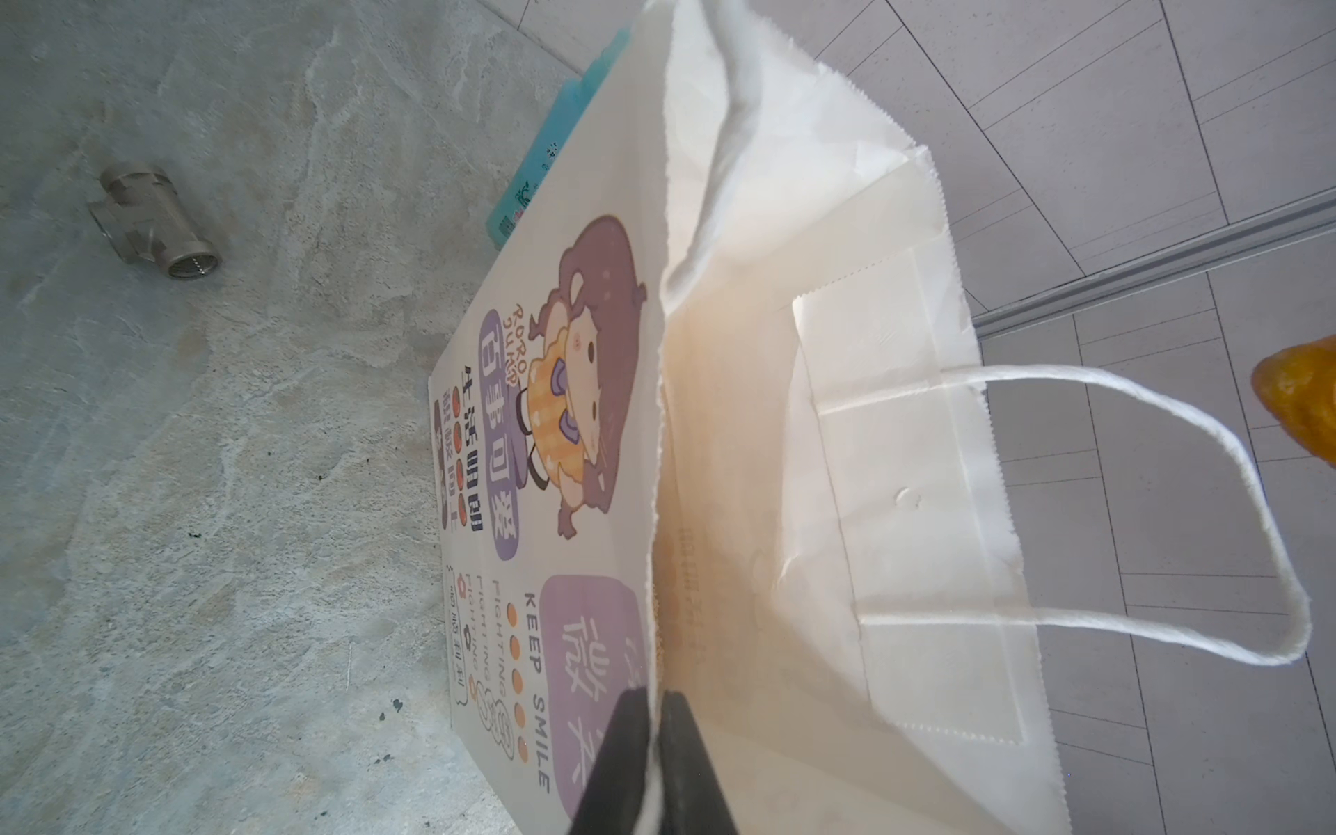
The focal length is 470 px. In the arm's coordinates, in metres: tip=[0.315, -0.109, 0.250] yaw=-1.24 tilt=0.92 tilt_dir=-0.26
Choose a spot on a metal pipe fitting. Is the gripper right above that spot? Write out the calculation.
Metal pipe fitting: at (146, 224)
Going straight down, the gripper lands at: (582, 682)
Offset right in the image: about -0.145 m
Offset up in the image: about 0.185 m
Image right, in the arm's axes = (cos(yaw), sin(yaw)) = (cos(-1.24), sin(-1.24)) = (0.325, -0.946)
Image up, in the arm's axes = (-sin(yaw), cos(yaw)) = (0.946, 0.325)
Move = offset right * image right + offset up * image up = -0.145 * (0.325, -0.946) + 0.185 * (0.946, 0.325) = (0.128, 0.197) m
Target = tip + move = (0.315, -0.109) + (0.128, 0.197) = (0.443, 0.088) m
Length of the move = sqrt(0.128^2 + 0.197^2) = 0.235 m
Lined up (within 0.02 m)? 0.235 >= 0.02, so no
